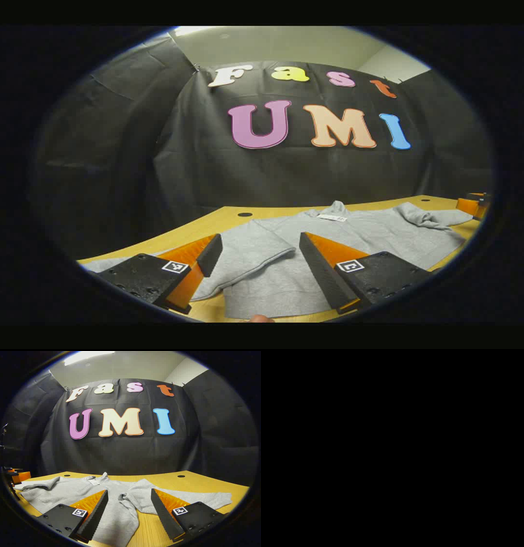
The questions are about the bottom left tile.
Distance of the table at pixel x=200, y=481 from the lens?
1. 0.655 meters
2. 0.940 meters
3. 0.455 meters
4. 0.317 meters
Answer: 4
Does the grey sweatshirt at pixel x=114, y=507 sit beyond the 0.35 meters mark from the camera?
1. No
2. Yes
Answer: 1
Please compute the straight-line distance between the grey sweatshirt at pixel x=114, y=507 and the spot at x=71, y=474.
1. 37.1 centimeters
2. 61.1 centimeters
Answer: 2
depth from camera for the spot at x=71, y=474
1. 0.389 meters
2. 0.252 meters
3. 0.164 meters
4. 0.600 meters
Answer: 4
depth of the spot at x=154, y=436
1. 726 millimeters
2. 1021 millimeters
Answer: 1
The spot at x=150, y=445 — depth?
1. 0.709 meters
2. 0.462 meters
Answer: 1
